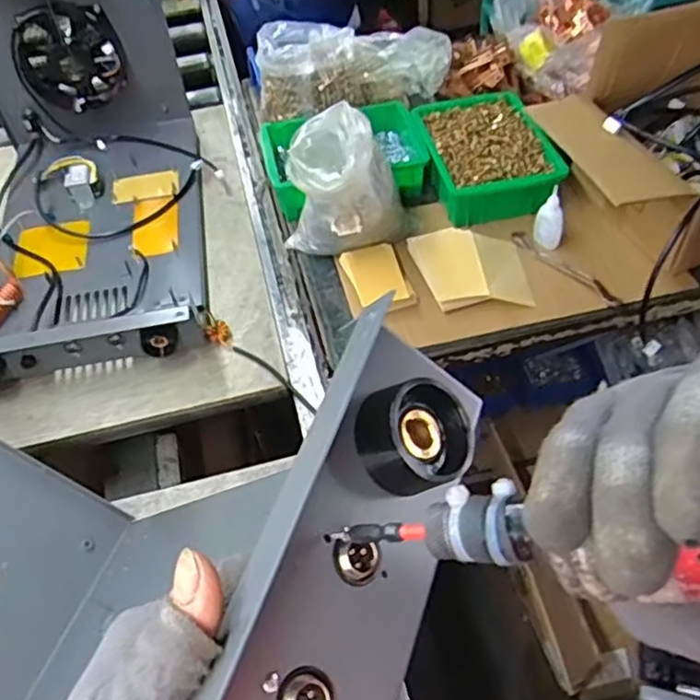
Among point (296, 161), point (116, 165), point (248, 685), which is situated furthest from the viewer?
point (116, 165)

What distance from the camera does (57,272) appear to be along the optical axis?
98.0 cm

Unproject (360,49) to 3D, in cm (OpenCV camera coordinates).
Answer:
(1.9, -54.5, 120.1)

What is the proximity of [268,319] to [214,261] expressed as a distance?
15.0 centimetres

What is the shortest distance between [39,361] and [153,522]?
266 millimetres

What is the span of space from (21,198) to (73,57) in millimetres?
242

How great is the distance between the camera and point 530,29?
49.13 inches

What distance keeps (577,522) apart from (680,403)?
3.8cm

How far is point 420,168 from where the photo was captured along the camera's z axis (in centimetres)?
103.3

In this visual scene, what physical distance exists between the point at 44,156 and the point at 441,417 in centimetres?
113.8

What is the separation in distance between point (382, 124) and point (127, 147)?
46.0 centimetres

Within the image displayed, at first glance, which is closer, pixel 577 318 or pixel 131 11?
pixel 577 318

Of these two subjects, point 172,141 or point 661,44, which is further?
point 172,141

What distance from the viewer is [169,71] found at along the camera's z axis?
1141 millimetres

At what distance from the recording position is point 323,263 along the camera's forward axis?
3.188 feet

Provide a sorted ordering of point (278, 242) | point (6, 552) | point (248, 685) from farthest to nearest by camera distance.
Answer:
point (278, 242)
point (6, 552)
point (248, 685)

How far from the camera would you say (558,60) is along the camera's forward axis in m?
1.14

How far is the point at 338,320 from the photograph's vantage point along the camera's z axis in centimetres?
88.4

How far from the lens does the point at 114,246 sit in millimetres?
1016

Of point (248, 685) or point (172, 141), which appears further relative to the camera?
point (172, 141)

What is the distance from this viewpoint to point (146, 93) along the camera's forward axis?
1158 millimetres

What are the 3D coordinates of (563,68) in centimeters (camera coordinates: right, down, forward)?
(36.8, -48.6, 114.5)

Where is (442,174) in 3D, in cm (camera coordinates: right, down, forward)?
(14.0, -26.6, 100.0)
